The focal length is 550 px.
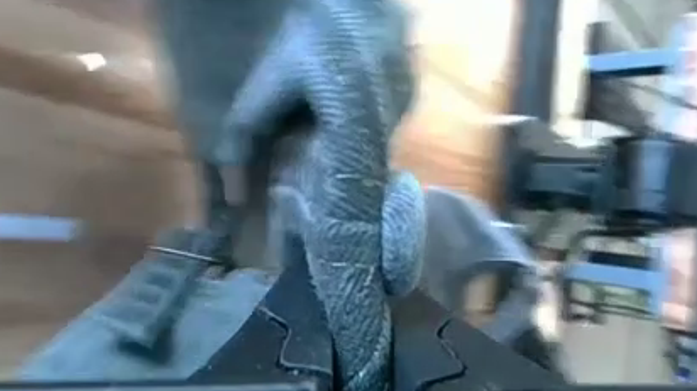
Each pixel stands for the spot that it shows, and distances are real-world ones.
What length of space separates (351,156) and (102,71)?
0.197m

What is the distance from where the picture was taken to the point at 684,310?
4.555ft

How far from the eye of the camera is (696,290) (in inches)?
54.96

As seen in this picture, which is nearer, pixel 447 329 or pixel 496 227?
pixel 447 329

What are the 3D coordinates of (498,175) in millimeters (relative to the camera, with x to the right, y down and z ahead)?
(148, -21, 566)

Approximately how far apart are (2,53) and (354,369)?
21.3cm

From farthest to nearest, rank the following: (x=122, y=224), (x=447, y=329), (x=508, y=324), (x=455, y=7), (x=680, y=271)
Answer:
(x=680, y=271) > (x=455, y=7) > (x=508, y=324) > (x=122, y=224) > (x=447, y=329)

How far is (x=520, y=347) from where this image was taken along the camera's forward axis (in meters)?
0.538

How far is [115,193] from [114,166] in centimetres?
1.3

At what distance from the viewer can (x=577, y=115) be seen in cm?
71.1

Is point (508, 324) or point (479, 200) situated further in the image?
point (479, 200)

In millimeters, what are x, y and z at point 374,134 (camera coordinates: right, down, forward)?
(4, -11, 95)

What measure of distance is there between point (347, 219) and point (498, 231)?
1.106ft

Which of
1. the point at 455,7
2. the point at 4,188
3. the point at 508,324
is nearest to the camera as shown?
the point at 4,188

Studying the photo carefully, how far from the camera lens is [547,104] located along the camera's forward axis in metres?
0.622

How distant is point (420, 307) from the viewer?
0.261ft

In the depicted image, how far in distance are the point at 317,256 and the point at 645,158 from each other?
1.599 feet

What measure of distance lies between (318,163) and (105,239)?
195 mm

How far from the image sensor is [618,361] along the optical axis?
127.72 inches

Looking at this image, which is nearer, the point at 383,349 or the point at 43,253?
the point at 383,349

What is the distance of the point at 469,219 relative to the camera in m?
0.399

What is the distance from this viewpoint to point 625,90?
1.746 metres

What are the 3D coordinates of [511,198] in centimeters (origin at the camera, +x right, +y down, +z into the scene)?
(16.3, 0.3, 57.0)
